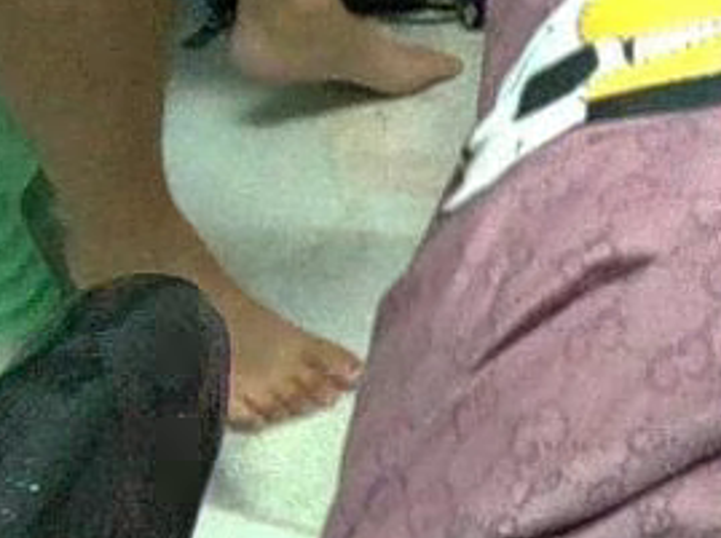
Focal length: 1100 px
pixel 159,536 vs pixel 714,507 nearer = pixel 159,536
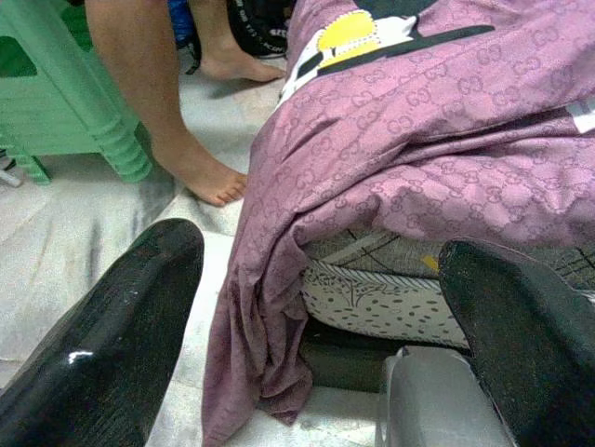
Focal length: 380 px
pixel 162,74 vs the green stool at 65,93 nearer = pixel 162,74
